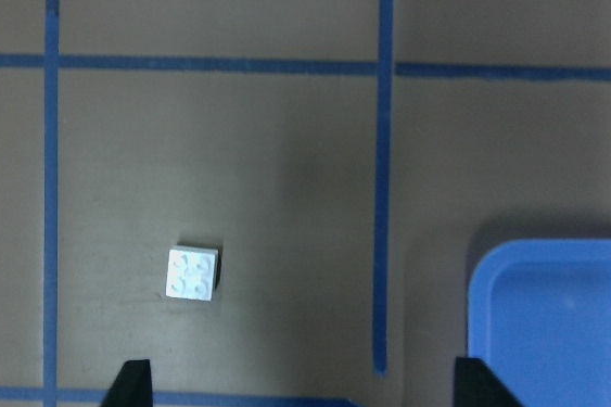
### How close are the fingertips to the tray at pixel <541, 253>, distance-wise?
23.4 centimeters.

